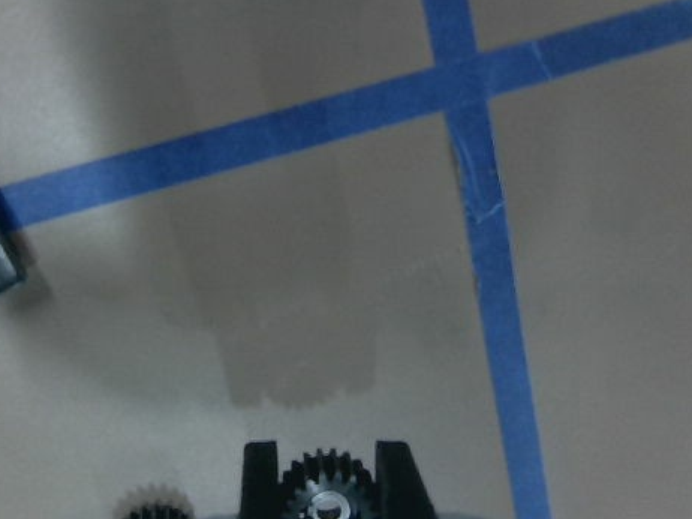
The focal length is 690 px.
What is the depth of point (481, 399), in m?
0.18
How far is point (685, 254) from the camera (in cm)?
17.7
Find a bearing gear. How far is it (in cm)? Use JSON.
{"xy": [330, 516], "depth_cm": 13.6}
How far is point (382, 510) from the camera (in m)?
0.13
